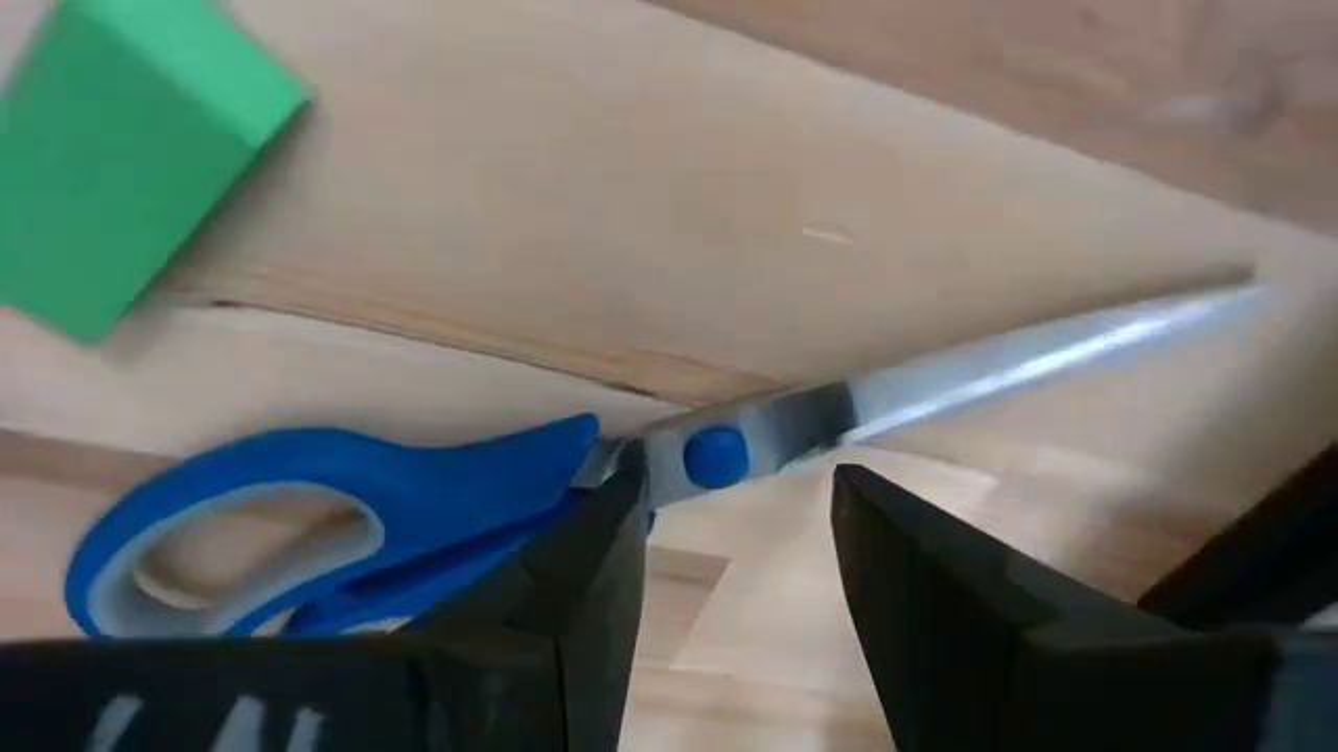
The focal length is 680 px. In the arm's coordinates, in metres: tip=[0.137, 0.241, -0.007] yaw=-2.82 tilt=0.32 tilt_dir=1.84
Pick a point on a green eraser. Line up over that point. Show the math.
Green eraser: at (151, 101)
Spot straight below the gripper: (747, 490)
Gap right in the image ≈ -0.068 m
Gap up in the image ≈ 0.062 m
Image right, in the arm's axes = (cos(yaw), sin(yaw)) = (cos(-2.82), sin(-2.82)) = (-0.949, -0.316)
Image up, in the arm's axes = (-sin(yaw), cos(yaw)) = (0.316, -0.949)
Move = gap right × image right + gap up × image up = -0.068 × (-0.949, -0.316) + 0.062 × (0.316, -0.949) = (0.084, -0.037) m
Goal = tip + move = (0.137, 0.241) + (0.084, -0.037) = (0.221, 0.204) m
Length of the move = √(0.084² + (-0.037)²) = 0.092 m
Already lined up (within 0.02 m)? 0.092 ≥ 0.02, so no
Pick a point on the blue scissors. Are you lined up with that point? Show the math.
Blue scissors: at (452, 502)
Spot straight below the gripper: (747, 490)
Gap right in the image ≈ -0.048 m
Gap up in the image ≈ -0.002 m
Image right, in the arm's axes = (cos(yaw), sin(yaw)) = (cos(-2.82), sin(-2.82)) = (-0.949, -0.316)
Image up, in the arm's axes = (-sin(yaw), cos(yaw)) = (0.316, -0.949)
Move = gap right × image right + gap up × image up = -0.048 × (-0.949, -0.316) + (-0.002) × (0.316, -0.949) = (0.045, 0.017) m
Goal = tip + move = (0.137, 0.241) + (0.045, 0.017) = (0.182, 0.258) m
Length of the move = √(0.045² + 0.017²) = 0.048 m
Lined up (within 0.02 m)? 0.048 ≥ 0.02, so no
